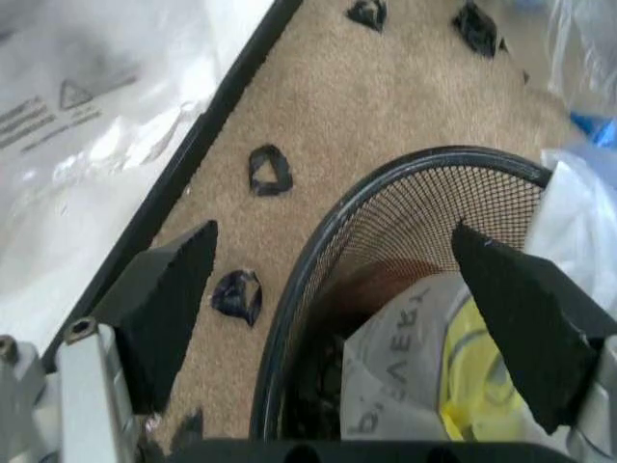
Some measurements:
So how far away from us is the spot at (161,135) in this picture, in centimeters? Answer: 22.4
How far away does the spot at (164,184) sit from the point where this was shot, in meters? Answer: 0.389
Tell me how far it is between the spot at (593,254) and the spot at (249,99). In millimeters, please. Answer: 422
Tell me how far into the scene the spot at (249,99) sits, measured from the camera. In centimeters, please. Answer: 47.6
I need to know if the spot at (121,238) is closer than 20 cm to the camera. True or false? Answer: false
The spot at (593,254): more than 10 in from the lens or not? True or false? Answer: false
